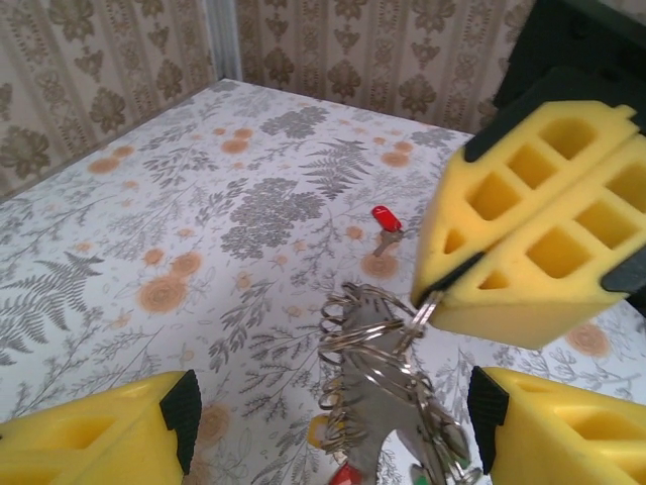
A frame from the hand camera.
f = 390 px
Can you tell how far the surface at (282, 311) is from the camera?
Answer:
37.0 cm
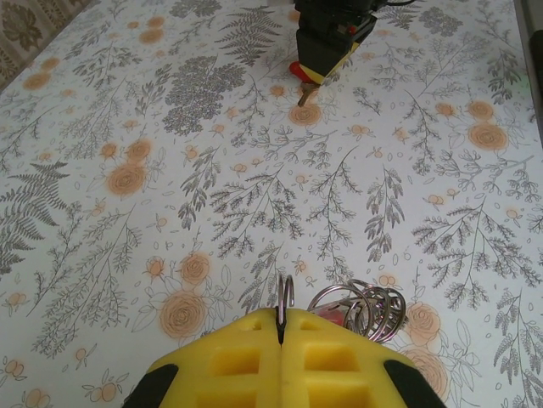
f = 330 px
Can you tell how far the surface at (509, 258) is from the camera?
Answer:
28.3 cm
